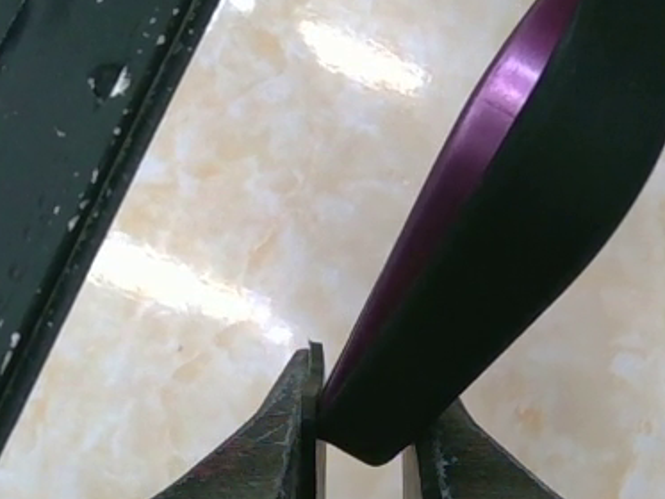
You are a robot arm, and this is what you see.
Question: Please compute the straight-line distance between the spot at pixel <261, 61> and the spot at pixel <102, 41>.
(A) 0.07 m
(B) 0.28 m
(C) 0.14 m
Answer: A

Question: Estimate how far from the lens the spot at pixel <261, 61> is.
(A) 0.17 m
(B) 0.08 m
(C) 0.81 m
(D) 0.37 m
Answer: D

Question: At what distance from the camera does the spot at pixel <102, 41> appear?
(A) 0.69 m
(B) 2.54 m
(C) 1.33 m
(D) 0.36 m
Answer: D

